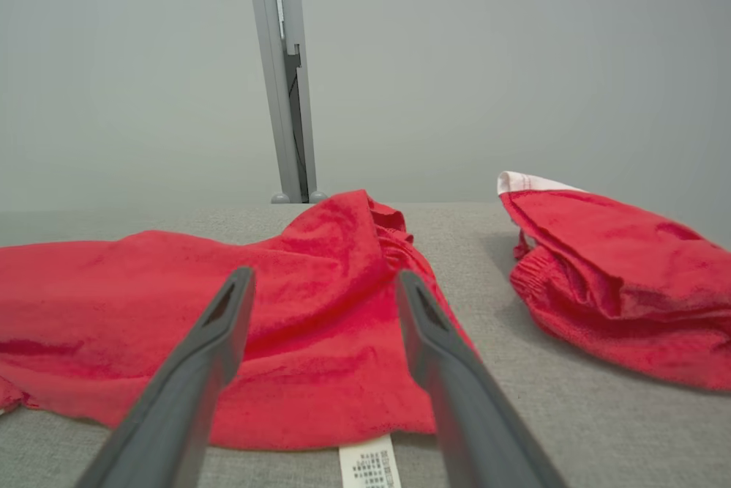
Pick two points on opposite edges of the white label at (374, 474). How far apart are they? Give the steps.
Real size: about 2.5 cm
Opposite edges: (341, 482), (397, 470)
Apparent size = sqrt((397 - 341)^2 + (482 - 470)^2) = 57 px
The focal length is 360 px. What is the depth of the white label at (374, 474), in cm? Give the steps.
Distance = focal length * real size / apparent size = 360 * 2.5 / 57 = 15.8 cm
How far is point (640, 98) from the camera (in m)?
0.558
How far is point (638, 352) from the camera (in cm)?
18.6
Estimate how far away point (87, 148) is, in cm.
69.8
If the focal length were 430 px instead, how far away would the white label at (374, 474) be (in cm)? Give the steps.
Distance = focal length * real size / apparent size = 430 * 2.5 / 57 = 18.9 cm
